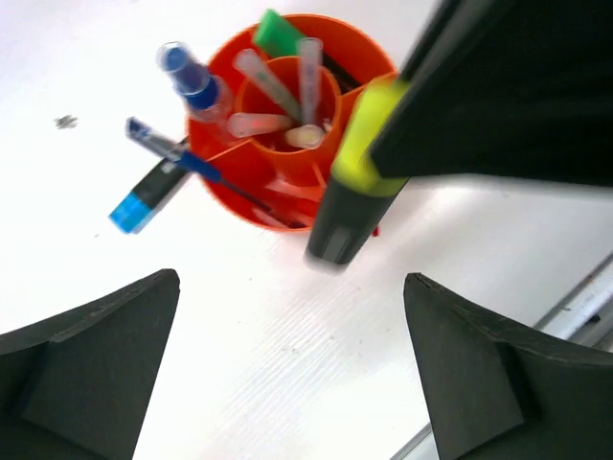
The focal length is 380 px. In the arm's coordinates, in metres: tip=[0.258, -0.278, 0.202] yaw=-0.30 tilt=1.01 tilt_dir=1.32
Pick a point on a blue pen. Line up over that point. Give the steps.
Blue pen: pixel (175, 152)
Going straight down, the gripper lands at: (313, 281)
Error right in the picture ≈ -0.081 m
Error up in the picture ≈ 0.080 m
Picture right, in the arm's axes = (cos(yaw), sin(yaw)) = (cos(-0.30), sin(-0.30)) = (0.955, -0.296)
Picture up, in the arm's axes = (-sin(yaw), cos(yaw)) = (0.296, 0.955)
Move = error right * picture right + error up * picture up = -0.081 * (0.955, -0.296) + 0.080 * (0.296, 0.955) = (-0.054, 0.100) m
New position = tip + move = (0.258, -0.278) + (-0.054, 0.100) = (0.204, -0.178) m
Distance to move = sqrt((-0.054)^2 + 0.100^2) = 0.114 m
Already lined up (within 0.02 m)? 0.114 >= 0.02, so no
